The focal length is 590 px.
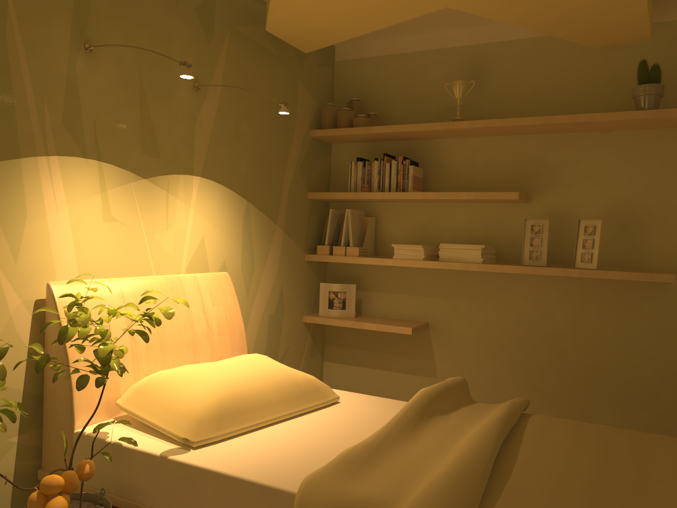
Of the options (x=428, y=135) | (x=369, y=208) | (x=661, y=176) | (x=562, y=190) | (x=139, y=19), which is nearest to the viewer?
(x=139, y=19)

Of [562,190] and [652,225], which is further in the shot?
[562,190]

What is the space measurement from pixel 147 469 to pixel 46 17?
162cm

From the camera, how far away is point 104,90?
235 centimetres

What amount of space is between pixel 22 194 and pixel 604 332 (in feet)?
9.58

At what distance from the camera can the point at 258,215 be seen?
3.33 meters

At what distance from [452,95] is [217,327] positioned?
6.36 feet

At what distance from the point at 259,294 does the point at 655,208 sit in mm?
2211

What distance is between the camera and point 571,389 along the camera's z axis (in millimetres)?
3334

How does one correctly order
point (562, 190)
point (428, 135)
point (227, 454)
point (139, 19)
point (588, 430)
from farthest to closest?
point (428, 135), point (562, 190), point (139, 19), point (588, 430), point (227, 454)

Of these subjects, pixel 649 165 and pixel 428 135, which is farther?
pixel 428 135

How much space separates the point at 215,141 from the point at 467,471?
81.2 inches

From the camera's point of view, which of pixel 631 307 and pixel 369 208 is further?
pixel 369 208

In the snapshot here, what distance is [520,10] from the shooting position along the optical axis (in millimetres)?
2667

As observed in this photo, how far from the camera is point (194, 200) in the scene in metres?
2.85

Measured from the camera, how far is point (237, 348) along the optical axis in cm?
289

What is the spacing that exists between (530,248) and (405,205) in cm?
87

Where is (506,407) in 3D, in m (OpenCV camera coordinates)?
(0.63, 0.57, 2.20)

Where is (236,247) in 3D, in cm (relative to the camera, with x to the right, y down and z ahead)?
(-55, -3, 316)

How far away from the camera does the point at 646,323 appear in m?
3.15

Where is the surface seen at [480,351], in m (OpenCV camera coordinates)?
(0.87, 0.59, 3.57)

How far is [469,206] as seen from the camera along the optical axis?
11.8ft

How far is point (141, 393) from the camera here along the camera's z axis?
2.15 meters
